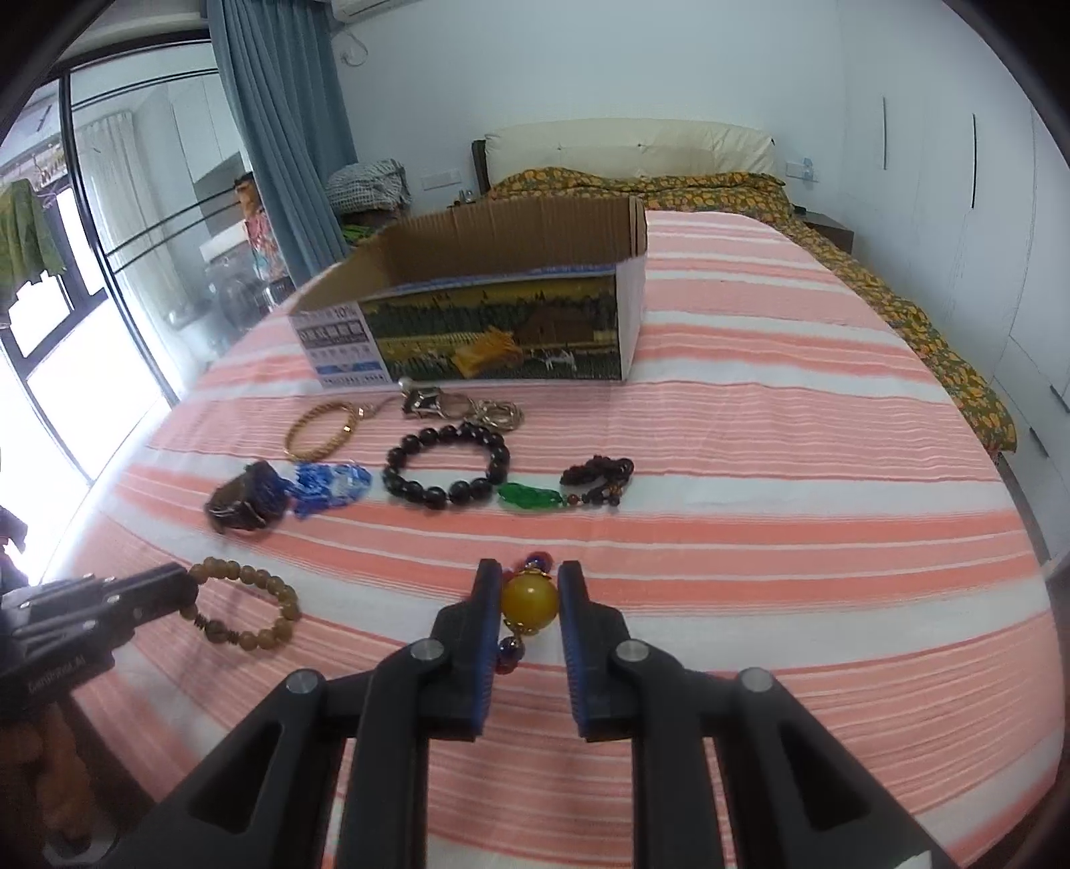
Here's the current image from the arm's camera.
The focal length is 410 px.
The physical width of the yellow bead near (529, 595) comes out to 1.8 cm.
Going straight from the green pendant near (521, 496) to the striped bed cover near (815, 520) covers 15.8 cm.
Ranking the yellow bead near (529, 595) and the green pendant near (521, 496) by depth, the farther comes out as the green pendant.
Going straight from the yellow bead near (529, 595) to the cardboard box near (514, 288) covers 19.4 cm.
